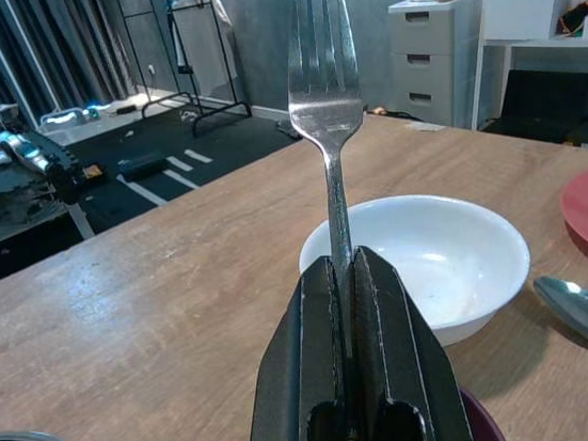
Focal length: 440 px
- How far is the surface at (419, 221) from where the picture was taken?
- 0.355 metres
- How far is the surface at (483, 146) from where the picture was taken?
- 0.543 metres
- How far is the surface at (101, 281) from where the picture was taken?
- 0.434 metres
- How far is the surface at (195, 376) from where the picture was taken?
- 0.305 metres
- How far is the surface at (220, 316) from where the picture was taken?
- 0.354 metres
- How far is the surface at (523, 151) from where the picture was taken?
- 0.514 metres
